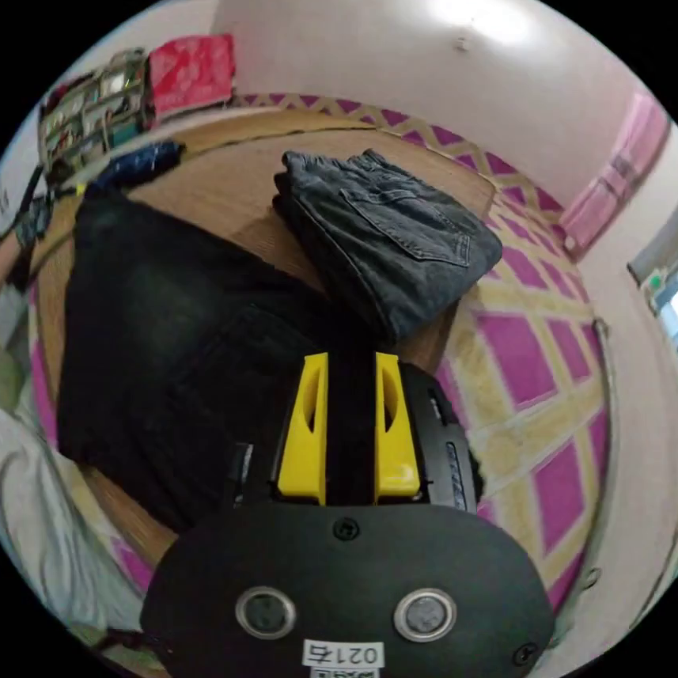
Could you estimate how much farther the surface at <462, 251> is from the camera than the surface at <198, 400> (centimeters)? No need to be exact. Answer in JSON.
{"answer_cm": 9}
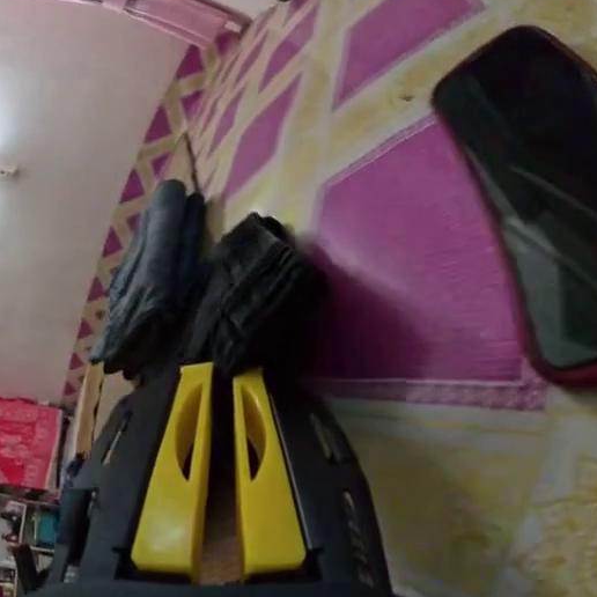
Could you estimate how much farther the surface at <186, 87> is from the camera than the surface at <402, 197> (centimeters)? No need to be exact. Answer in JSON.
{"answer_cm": 153}
